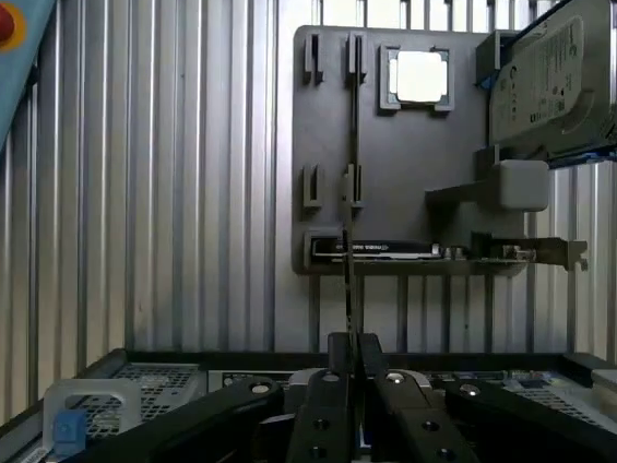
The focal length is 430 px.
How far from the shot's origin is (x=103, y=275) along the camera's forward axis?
37.1 cm

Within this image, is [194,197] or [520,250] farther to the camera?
[194,197]

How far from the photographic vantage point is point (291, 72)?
37.5cm

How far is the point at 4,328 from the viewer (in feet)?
1.197

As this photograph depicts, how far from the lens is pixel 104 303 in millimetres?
371

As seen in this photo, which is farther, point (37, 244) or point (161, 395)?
point (37, 244)

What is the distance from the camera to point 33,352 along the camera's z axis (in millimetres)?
367

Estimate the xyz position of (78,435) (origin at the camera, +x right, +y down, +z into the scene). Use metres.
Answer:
(-0.113, 0.100, 0.212)

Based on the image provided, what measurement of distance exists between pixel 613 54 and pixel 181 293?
0.350m

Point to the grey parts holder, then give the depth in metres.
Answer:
(408, 166), 0.375 metres

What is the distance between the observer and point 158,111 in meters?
0.373

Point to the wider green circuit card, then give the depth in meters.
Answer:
(515, 248), 0.316 meters

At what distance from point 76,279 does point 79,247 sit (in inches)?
1.06

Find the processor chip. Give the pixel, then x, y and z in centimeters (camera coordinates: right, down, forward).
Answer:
(417, 75), at (9.3, -13.2, 35.9)

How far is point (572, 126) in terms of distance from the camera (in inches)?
10.40

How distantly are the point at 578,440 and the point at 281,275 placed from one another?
0.310 m

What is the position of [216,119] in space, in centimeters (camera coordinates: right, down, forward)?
(-7.9, -9.7, 37.4)

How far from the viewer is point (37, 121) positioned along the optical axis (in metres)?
0.367

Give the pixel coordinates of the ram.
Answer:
(347, 288)

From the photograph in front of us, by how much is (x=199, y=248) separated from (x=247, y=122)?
11.8cm

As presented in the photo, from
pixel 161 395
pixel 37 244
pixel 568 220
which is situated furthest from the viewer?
pixel 568 220
